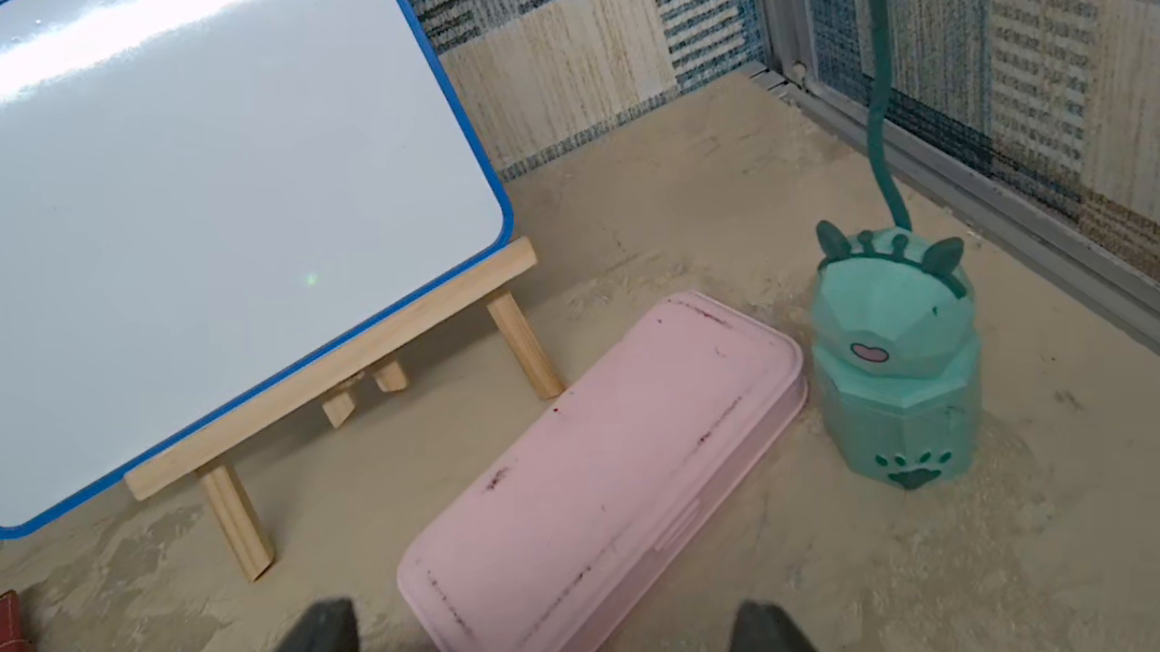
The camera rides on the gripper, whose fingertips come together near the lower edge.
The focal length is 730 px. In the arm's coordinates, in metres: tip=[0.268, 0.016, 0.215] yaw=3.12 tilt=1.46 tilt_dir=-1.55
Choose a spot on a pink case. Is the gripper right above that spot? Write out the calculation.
Pink case: pixel (534, 563)
Where the gripper would land: below the picture
Error right in the picture ≈ -0.067 m
Error up in the picture ≈ 0.134 m
Picture right, in the arm's axes = (cos(yaw), sin(yaw)) = (cos(3.12), sin(3.12)) = (-1.000, 0.022)
Picture up, in the arm's axes = (-sin(yaw), cos(yaw)) = (-0.022, -1.000)
Move = error right × picture right + error up × picture up = -0.067 × (-1.000, 0.022) + 0.134 × (-0.022, -1.000) = (0.064, -0.135) m
Target = tip + move = (0.268, 0.016) + (0.064, -0.135) = (0.332, -0.119) m
Length of the move = √(0.064² + (-0.135)²) = 0.149 m
Lined up (within 0.02 m)? 0.149 ≥ 0.02, so no
